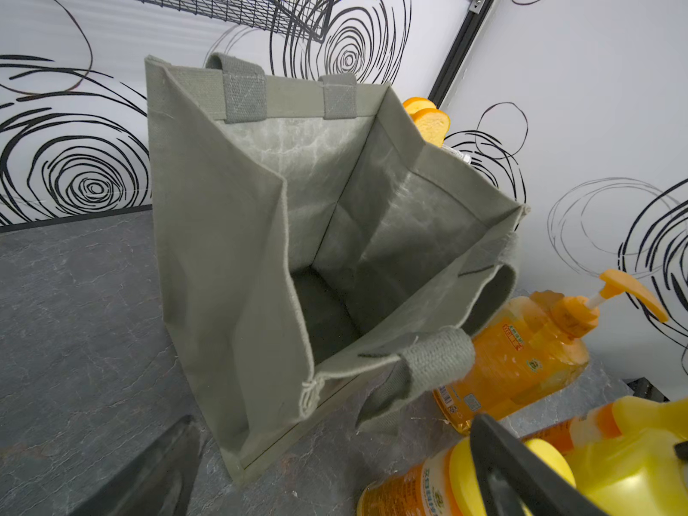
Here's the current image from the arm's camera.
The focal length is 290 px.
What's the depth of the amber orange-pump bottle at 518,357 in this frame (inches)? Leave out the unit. 12.4
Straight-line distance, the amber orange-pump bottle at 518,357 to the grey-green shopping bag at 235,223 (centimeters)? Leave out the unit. 31.3
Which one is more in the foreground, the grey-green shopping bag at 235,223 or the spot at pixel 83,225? grey-green shopping bag at 235,223
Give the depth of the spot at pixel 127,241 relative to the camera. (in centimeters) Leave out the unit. 43.0
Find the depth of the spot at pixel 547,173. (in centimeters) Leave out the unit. 65.5
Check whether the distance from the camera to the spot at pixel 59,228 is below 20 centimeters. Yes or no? No.
